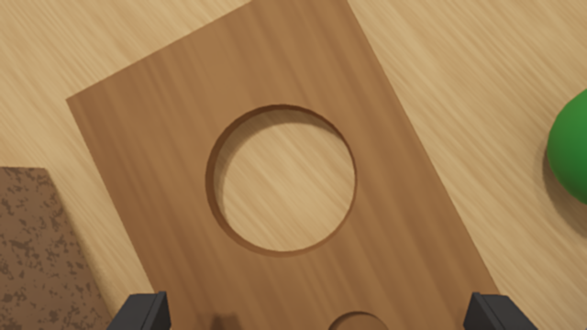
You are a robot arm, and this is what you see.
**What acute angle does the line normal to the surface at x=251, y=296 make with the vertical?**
around 0°

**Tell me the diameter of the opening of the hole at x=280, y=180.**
around 5.3 centimetres

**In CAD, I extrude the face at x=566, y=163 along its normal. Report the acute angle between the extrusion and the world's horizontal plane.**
around 2°

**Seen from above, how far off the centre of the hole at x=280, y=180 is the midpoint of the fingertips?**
around 3.6 centimetres

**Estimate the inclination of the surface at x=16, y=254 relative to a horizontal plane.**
around 90°

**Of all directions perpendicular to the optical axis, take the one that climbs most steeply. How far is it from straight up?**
around 86°

